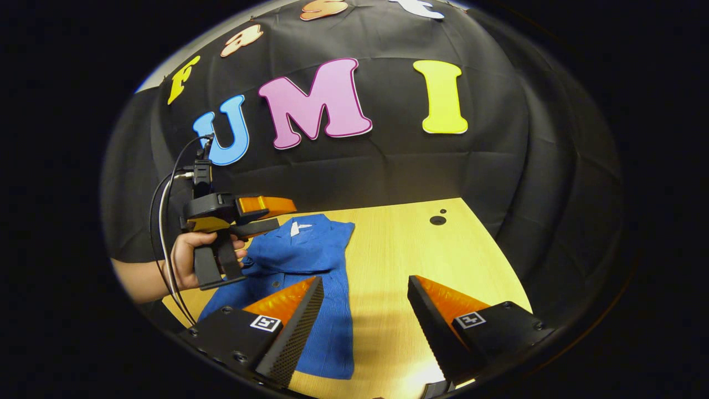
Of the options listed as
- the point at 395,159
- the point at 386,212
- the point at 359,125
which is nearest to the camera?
the point at 359,125

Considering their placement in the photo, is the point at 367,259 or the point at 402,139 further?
the point at 402,139

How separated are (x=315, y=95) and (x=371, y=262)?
1.969 feet

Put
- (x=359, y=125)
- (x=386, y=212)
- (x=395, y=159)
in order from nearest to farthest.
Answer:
(x=359, y=125) < (x=395, y=159) < (x=386, y=212)

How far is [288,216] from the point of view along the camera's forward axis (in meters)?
0.778

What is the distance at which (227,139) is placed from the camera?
564 millimetres

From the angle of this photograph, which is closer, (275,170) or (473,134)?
(473,134)

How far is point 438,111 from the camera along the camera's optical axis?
18.08 inches

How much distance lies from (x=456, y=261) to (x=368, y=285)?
0.230 m

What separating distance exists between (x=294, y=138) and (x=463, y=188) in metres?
0.691

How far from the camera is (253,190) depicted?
728 millimetres

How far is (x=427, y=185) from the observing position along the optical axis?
647 mm

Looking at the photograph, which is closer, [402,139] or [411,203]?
[402,139]

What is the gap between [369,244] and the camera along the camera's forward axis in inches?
20.16

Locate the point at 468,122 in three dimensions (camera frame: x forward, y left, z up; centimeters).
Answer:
(46.5, -39.2, 32.6)

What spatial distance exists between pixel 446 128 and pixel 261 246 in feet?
2.623

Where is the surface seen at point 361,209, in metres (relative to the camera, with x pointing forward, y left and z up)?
(0.724, -0.021, -0.025)

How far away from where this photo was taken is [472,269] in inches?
13.23

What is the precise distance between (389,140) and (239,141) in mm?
594

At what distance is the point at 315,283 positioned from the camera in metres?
0.131

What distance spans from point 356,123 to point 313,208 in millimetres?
446

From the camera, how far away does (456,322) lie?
6.1 centimetres

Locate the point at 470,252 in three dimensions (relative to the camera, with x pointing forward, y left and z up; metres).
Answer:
(0.387, -0.306, -0.148)
